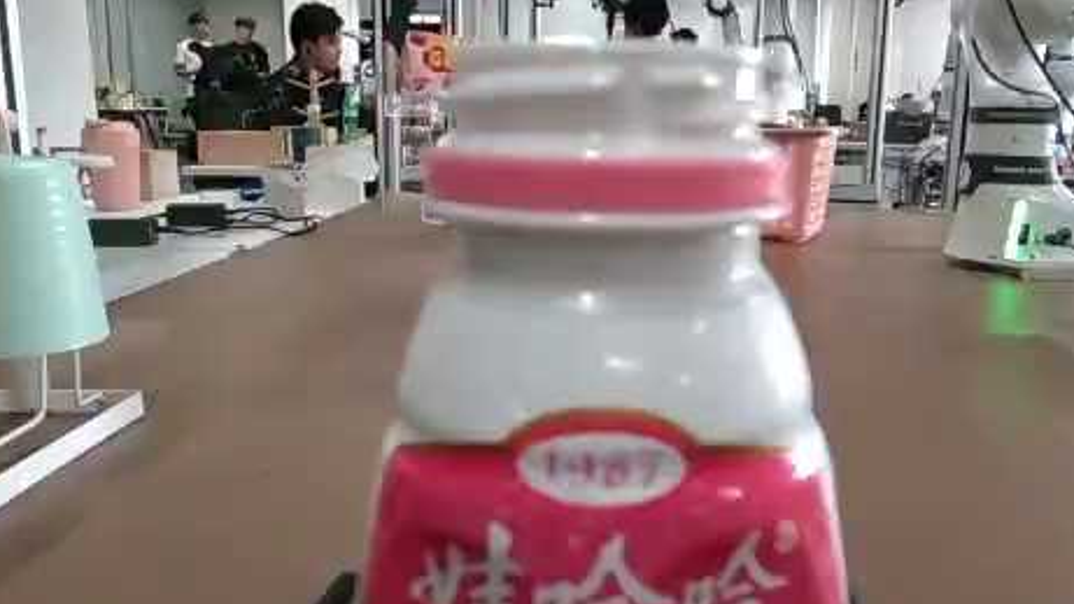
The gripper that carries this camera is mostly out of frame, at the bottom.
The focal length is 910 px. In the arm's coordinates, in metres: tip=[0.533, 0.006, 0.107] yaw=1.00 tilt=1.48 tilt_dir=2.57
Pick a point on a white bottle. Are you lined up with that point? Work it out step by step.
White bottle: pixel (599, 532)
Spot straight below the gripper: below the image
Offset right in the image: about 0.004 m
Offset up in the image: about -0.065 m, ignoring height (the point only appears above the landing spot because of the viewpoint)
Image right, in the arm's axes = (cos(yaw), sin(yaw)) = (cos(1.00), sin(1.00)) = (0.540, 0.841)
Image up, in the arm's axes = (-sin(yaw), cos(yaw)) = (-0.841, 0.540)
Move = offset right * image right + offset up * image up = 0.004 * (0.540, 0.841) + (-0.065) * (-0.841, 0.540) = (0.057, -0.032) m
Target = tip + move = (0.533, 0.006) + (0.057, -0.032) = (0.590, -0.026) m
Length of the move = sqrt(0.057^2 + (-0.032)^2) = 0.065 m
Lined up (within 0.02 m)? 0.065 >= 0.02, so no
